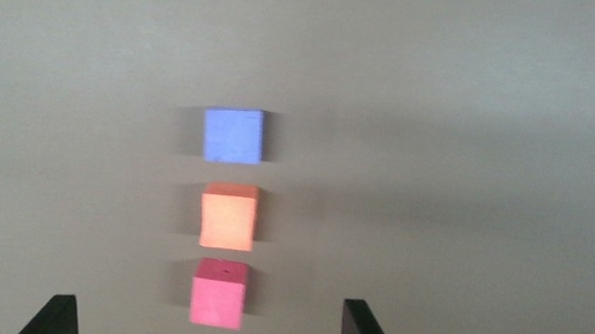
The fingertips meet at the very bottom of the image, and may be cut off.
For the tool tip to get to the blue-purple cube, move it 0.1 inches to the right, 2.3 inches up and 13.4 inches forward.
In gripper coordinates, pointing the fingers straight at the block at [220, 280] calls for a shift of 0.5 inches to the left and 4.6 inches down.
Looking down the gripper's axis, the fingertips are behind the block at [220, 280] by 14.0 inches.
